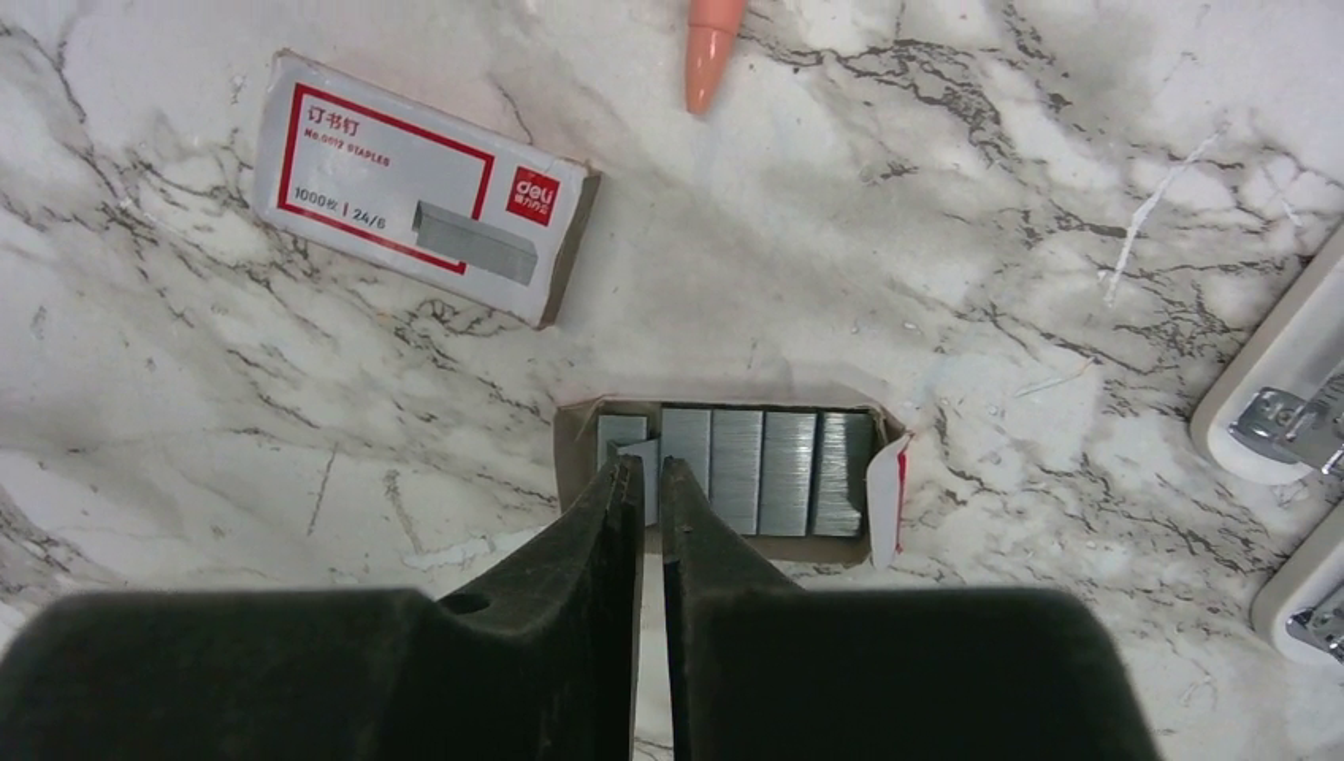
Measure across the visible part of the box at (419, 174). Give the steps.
Real size: about 3.5 cm
Endpoints: (385, 266), (443, 114)
Apparent size = sqrt((443 - 385)^2 + (266 - 114)^2) = 163 px
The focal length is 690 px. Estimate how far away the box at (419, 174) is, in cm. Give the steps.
Distance = focal length * real size / apparent size = 690 * 3.5 / 163 = 14.8 cm
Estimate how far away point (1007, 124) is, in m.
0.15
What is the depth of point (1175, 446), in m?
0.17
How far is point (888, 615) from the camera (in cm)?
3.3
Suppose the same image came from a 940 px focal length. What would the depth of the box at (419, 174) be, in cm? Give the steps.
Distance = focal length * real size / apparent size = 940 * 3.5 / 163 = 20.2 cm
